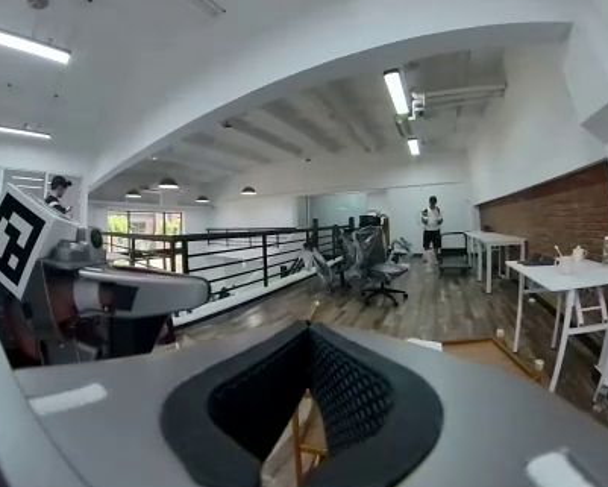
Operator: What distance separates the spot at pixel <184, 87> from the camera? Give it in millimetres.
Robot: Close to 2041 millimetres.
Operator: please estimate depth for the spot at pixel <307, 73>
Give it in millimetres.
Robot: I'd estimate 1301 millimetres.
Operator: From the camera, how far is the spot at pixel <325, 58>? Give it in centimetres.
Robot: I'd estimate 118.2 centimetres.
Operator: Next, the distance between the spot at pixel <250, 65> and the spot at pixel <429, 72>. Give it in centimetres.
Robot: I'd say 273.0 centimetres.
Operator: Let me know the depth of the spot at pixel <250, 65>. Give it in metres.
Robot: Approximately 1.515 metres.
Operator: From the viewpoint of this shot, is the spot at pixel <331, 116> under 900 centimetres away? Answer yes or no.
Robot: yes
